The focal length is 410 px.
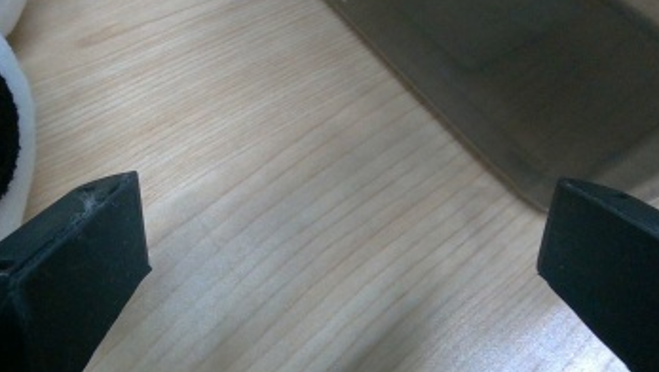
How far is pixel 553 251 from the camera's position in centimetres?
9.1

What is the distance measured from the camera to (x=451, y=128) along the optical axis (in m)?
0.165

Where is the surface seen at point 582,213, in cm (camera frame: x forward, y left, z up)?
(8.3, -4.9, -0.5)

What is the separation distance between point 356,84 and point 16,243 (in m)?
0.138

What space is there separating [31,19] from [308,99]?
0.453 ft

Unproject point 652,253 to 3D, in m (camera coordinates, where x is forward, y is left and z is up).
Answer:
(0.070, -0.052, -0.011)

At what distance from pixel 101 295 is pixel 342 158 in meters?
0.100

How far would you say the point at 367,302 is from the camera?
13.1 centimetres

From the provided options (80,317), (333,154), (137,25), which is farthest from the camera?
(137,25)

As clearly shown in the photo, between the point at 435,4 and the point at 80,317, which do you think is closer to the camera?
the point at 80,317

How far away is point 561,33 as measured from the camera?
0.193 metres

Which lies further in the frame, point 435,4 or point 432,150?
point 435,4

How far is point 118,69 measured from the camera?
0.554ft

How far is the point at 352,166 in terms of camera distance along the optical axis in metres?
0.154

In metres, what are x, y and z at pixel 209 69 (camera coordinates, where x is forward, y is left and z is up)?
(0.172, 0.051, 0.050)

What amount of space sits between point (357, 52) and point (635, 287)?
138 mm

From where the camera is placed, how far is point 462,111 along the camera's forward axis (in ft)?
0.551

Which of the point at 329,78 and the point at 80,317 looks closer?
the point at 80,317

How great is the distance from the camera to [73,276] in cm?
6.4

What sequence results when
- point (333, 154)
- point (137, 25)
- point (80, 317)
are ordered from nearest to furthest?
point (80, 317)
point (333, 154)
point (137, 25)

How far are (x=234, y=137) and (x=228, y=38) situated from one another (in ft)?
0.178

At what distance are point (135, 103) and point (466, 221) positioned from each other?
135mm

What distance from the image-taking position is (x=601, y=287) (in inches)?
3.15
